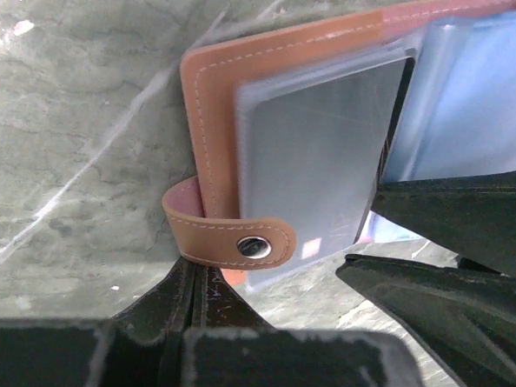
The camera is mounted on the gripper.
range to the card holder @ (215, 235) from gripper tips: 0.041 metres
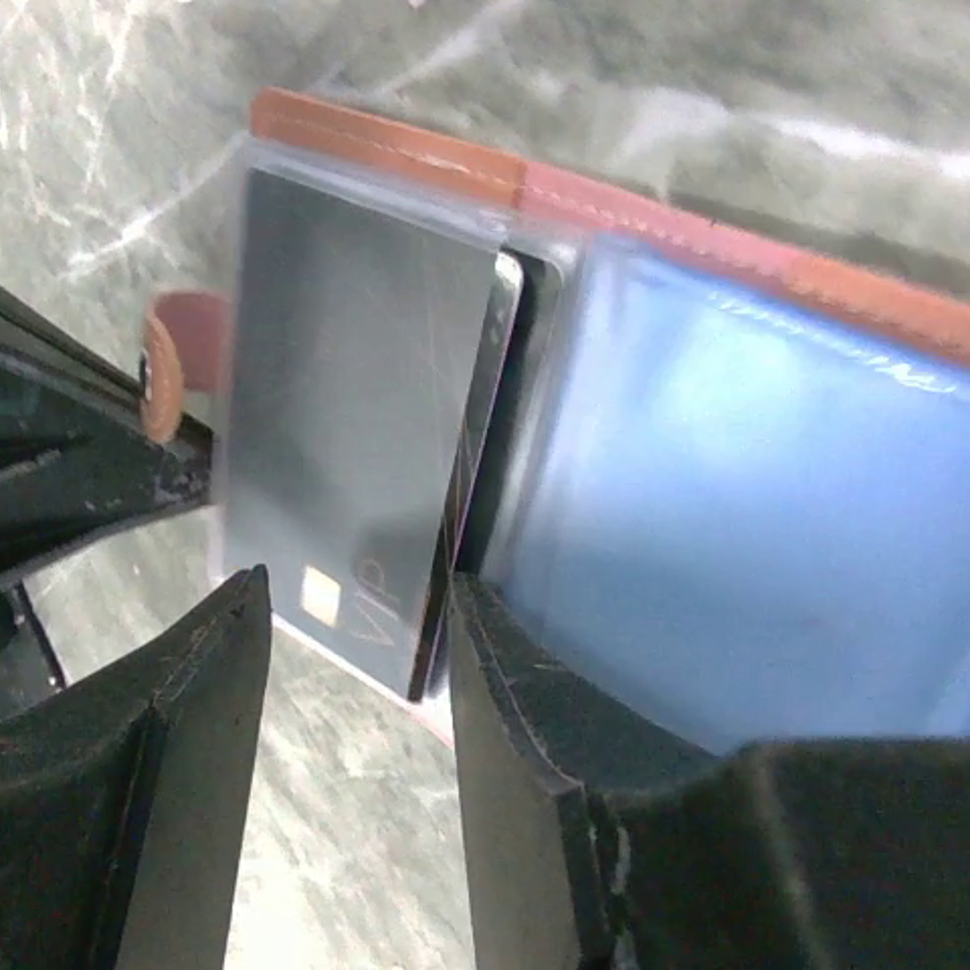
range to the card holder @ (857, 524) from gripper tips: 0.078 metres
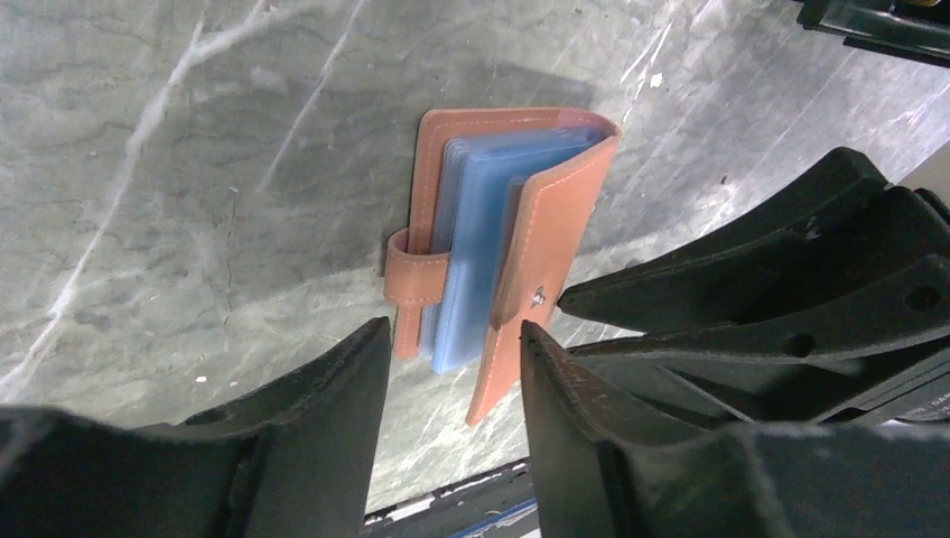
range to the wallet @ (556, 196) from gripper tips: 0.050 metres
